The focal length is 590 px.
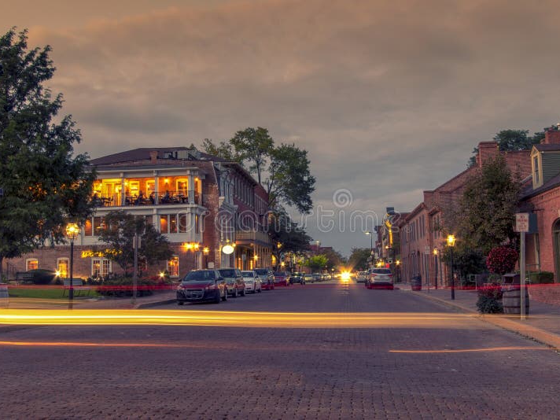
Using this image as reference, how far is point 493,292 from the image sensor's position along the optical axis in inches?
780

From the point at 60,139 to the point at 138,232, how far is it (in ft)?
37.3

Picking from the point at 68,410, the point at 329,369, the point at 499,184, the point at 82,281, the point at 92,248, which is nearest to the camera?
the point at 68,410

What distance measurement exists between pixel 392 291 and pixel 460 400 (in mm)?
39278

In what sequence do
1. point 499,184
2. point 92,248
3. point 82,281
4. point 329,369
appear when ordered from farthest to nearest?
1. point 92,248
2. point 82,281
3. point 499,184
4. point 329,369

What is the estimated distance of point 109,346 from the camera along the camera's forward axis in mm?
12366

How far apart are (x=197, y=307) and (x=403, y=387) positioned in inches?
743

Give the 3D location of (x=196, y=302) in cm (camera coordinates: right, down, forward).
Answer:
(-405, 447, 2854)

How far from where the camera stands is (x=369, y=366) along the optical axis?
9.74 m

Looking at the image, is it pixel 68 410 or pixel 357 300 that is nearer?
pixel 68 410

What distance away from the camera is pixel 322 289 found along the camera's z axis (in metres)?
49.5

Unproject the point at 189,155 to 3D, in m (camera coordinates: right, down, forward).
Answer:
(-9.09, -5.47, 59.04)

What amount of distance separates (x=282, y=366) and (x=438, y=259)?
145 feet

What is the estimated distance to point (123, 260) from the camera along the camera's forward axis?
3843 cm

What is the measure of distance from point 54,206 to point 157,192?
25.9 m

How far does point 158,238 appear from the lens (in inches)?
1623

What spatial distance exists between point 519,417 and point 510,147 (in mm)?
71644

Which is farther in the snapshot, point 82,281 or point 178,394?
point 82,281

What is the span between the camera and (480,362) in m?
10.2

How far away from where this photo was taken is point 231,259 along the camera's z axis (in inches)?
2409

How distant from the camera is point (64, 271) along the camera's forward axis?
5261 centimetres

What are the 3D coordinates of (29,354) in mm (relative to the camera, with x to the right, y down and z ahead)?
(-4850, 2796, 11496)
